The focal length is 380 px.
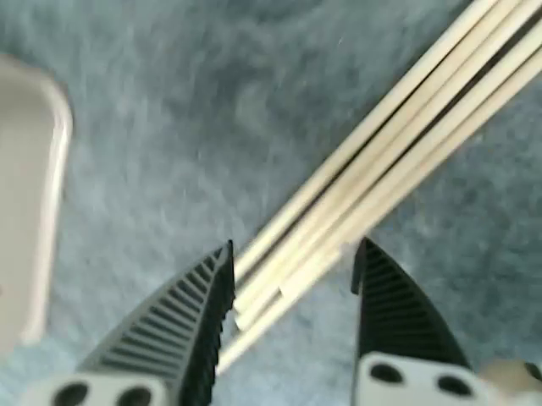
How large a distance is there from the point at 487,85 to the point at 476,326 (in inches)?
3.85

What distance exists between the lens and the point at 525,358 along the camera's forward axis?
0.535 feet

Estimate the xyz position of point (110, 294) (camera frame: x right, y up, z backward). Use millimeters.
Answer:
(-80, -45, -193)

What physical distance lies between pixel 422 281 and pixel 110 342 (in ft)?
0.41

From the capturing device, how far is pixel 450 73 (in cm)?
13.5

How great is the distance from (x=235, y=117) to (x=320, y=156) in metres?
0.04

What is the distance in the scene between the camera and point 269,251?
0.558 feet

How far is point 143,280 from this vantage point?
187 mm

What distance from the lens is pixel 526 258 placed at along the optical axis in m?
0.15

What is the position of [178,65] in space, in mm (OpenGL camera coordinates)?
(-37, 56, -154)

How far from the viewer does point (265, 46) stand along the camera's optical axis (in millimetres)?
145

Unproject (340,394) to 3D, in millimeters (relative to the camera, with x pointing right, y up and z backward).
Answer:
(34, -91, -184)

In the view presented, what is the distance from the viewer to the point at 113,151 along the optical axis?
0.17m

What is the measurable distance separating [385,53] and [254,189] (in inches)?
2.84

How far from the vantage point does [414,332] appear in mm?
89

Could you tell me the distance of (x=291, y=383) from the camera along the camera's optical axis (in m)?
0.19

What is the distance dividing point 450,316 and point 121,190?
155mm
